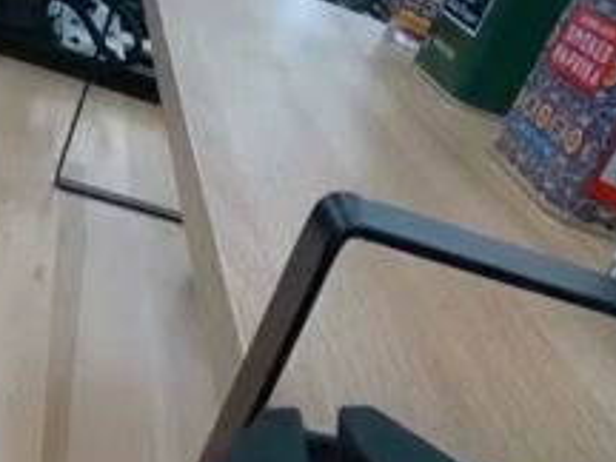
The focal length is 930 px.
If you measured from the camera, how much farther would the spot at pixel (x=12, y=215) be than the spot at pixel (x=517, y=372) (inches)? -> 11.7 inches
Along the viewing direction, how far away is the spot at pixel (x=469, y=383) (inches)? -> 6.2 inches
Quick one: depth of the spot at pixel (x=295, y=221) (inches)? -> 7.6 inches
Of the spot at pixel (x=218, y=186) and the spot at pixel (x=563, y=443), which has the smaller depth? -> The spot at pixel (x=563, y=443)
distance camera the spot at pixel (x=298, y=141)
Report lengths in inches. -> 9.9 inches
